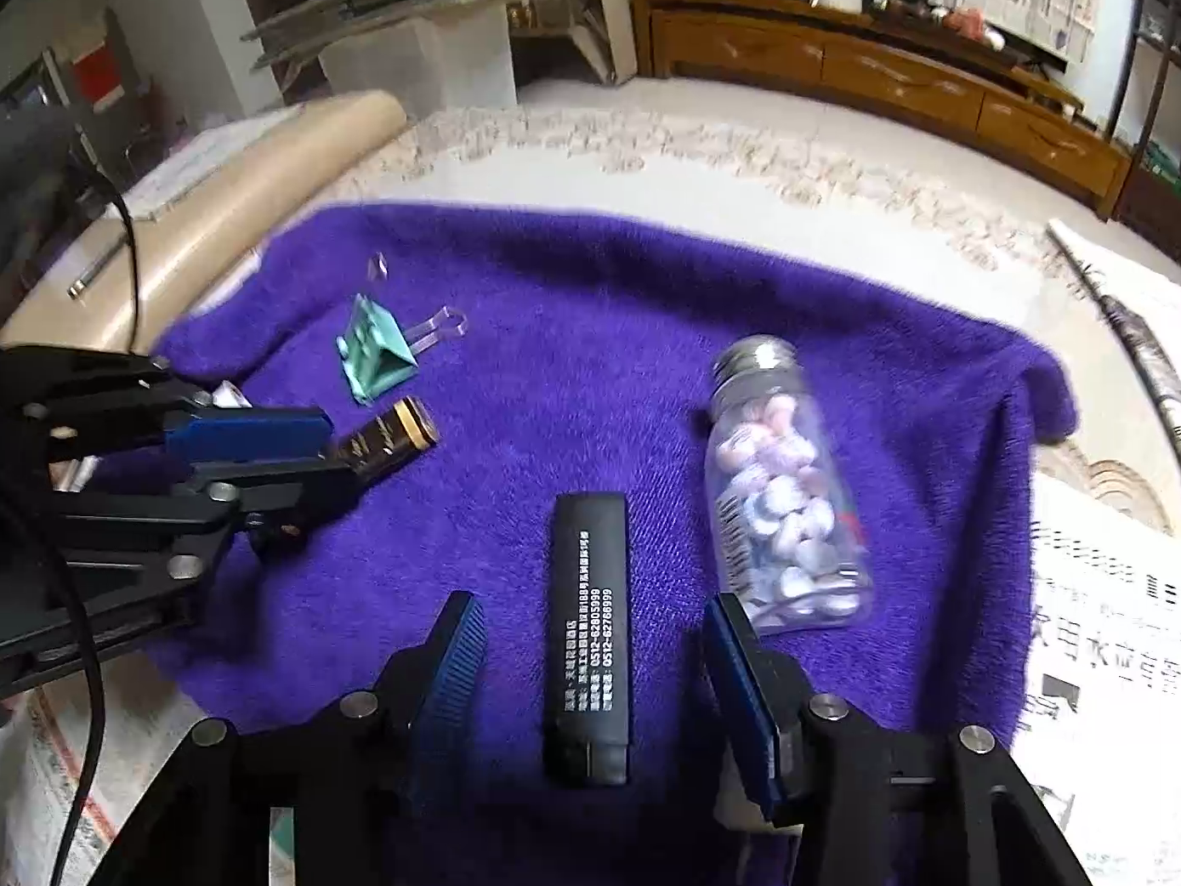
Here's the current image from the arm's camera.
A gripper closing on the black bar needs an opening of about 2.1 centimetres.
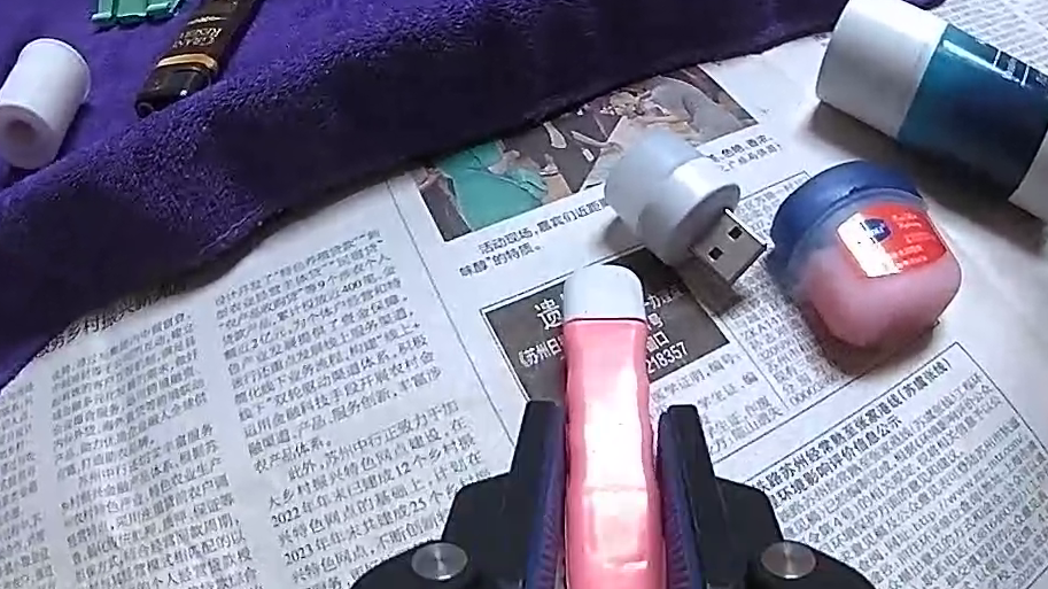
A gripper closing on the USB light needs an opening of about 2.2 centimetres.
